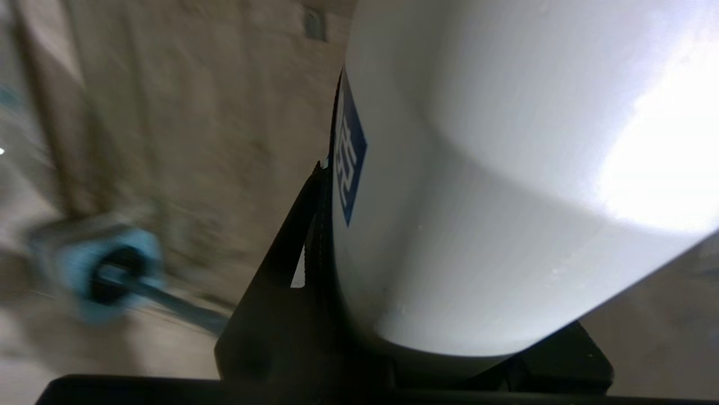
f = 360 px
[INFO] range the surface at (50, 304) to the surface at (89, 85) (centimetres): 32.8
[INFO] the surface at (20, 134) depth from viewpoint (centimetres): 49.0
[INFO] distance camera to the surface at (80, 89) (centimetres): 50.8
[INFO] the surface at (50, 304) z-depth (centimetres): 52.9
[INFO] camera-to-surface at (40, 336) distance (centimetres): 52.2
